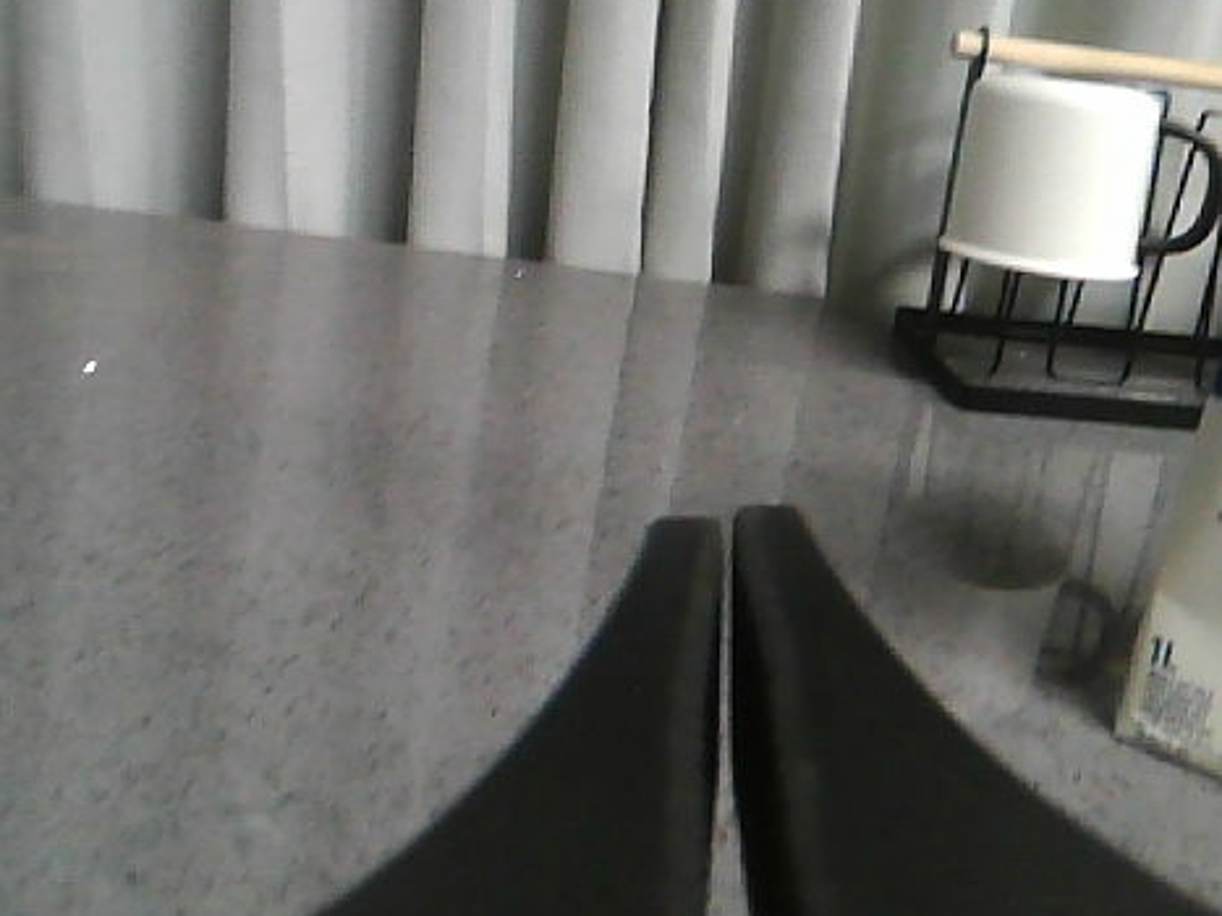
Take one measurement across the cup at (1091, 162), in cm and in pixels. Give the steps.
Physical size: about 9.0 cm
Edge pixels: (1071, 277), (1105, 84)
Size in the image = sqrt((1105 - 1071)^2 + (277 - 84)^2) = 196 px
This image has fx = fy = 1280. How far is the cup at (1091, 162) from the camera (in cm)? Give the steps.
Distance = focal length * physical size / size in the image = 1280 * 9.0 / 196 = 58.8 cm
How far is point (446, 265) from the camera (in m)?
0.736
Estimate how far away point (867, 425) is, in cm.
59.0
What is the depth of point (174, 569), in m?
0.385
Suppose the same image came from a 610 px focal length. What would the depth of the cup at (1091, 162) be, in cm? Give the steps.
Distance = focal length * physical size / size in the image = 610 * 9.0 / 196 = 28.0 cm
